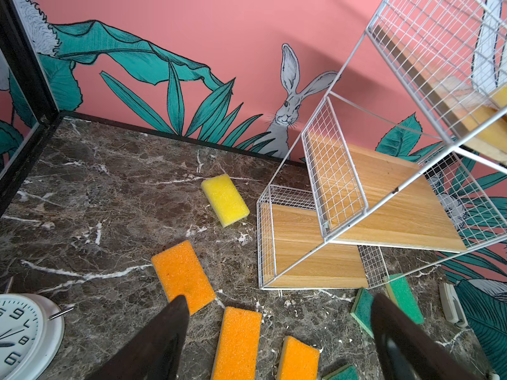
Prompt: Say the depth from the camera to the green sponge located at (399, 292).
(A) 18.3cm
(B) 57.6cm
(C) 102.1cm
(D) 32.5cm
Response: (B) 57.6cm

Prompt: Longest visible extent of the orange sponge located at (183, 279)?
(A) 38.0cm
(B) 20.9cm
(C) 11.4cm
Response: (C) 11.4cm

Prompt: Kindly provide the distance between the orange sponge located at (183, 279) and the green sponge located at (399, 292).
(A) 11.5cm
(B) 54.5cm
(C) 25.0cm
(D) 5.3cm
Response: (B) 54.5cm

